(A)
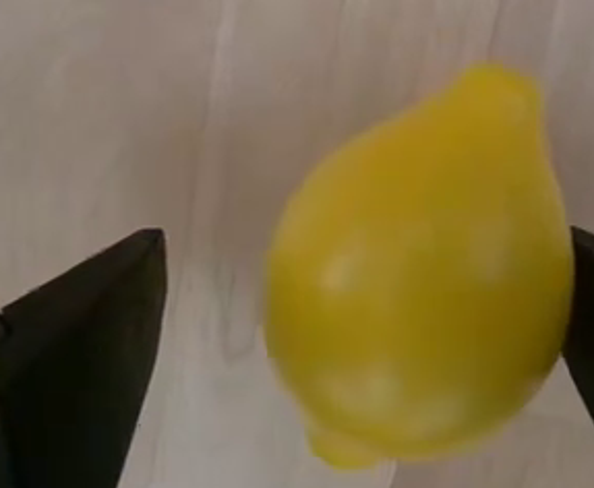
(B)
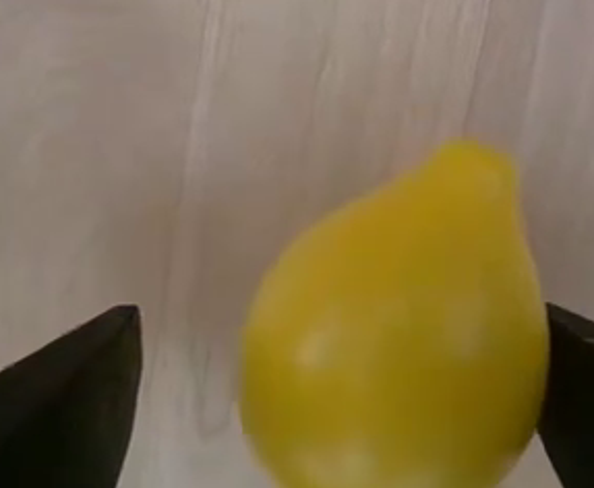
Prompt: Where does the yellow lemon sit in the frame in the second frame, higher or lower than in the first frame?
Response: Lower

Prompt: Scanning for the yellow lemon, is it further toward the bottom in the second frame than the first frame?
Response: Yes

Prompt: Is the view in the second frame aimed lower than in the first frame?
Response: No

